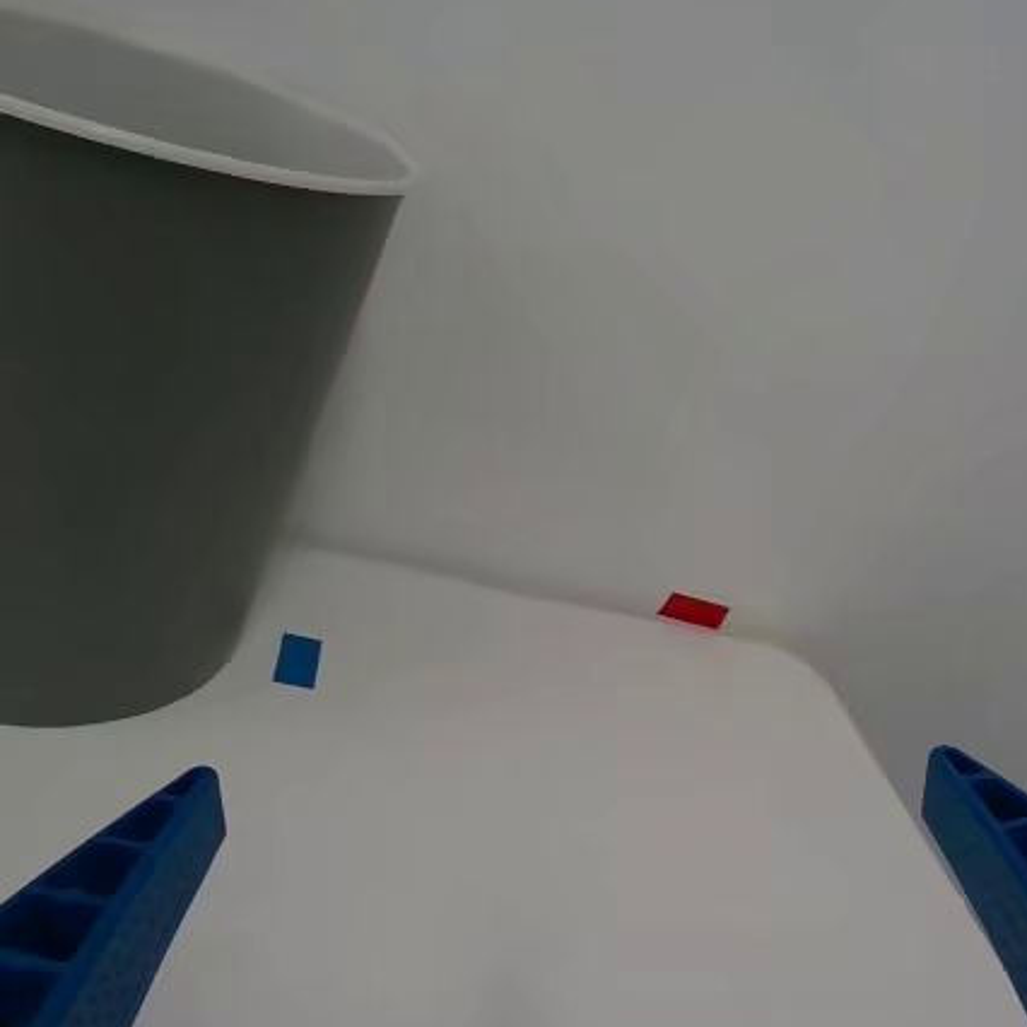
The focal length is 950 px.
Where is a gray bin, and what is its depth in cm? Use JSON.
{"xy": [179, 292], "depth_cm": 27.7}
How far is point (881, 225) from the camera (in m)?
0.488
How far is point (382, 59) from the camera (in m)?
0.412
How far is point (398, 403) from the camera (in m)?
0.505
